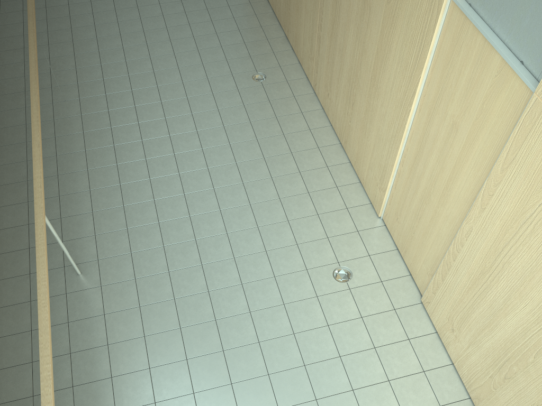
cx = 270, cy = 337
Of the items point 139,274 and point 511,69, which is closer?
point 511,69

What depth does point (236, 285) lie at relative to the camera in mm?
4264

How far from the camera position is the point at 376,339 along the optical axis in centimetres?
400

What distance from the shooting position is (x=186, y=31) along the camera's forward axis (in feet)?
20.6

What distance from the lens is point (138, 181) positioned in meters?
4.90

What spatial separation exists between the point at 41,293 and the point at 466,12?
10.9 feet

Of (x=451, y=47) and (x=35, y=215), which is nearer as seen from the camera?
(x=451, y=47)

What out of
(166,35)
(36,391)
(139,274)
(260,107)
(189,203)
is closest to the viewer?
(36,391)

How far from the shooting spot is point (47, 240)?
451cm

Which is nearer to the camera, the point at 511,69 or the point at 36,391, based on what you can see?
the point at 511,69

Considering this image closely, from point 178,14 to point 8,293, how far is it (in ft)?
16.2

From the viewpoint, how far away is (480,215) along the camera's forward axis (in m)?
3.05

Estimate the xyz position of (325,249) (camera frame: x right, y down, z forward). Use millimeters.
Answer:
(539, -877, 4469)

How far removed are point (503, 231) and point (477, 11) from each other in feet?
4.39

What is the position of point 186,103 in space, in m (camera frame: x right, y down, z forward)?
(-1.04, -2.88, 5.53)

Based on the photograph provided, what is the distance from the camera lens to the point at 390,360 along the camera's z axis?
12.8 feet

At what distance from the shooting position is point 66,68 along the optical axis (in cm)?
586

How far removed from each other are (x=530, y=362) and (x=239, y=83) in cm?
487

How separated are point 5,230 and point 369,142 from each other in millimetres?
3775

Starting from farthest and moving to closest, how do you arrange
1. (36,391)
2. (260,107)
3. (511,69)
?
(260,107) → (36,391) → (511,69)

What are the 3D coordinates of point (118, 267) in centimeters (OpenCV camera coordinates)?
(-147, -68, 436)

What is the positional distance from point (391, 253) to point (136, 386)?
8.92 ft

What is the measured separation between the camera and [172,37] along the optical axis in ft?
20.3
